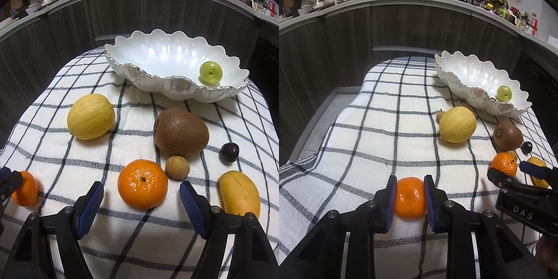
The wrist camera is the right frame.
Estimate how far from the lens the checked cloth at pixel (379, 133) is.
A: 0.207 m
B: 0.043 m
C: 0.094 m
A
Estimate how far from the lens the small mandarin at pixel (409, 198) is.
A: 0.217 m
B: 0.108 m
B
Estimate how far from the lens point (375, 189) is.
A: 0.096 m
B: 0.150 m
B
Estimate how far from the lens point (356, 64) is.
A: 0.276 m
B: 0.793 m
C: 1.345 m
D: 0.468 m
B
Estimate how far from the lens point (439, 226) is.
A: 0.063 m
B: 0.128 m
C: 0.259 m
A
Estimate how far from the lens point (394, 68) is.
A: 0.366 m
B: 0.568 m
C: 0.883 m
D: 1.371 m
A
